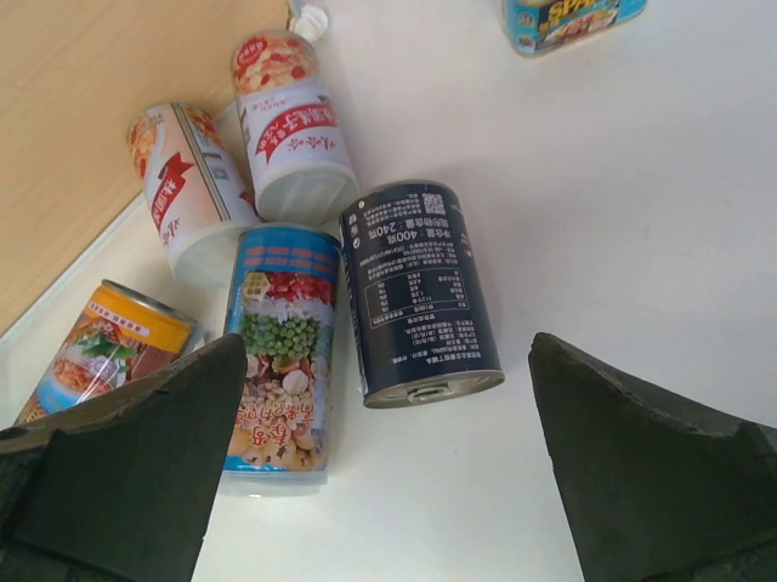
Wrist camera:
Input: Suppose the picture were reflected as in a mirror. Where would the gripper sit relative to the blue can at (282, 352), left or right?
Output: left
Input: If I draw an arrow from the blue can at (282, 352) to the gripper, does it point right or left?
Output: right
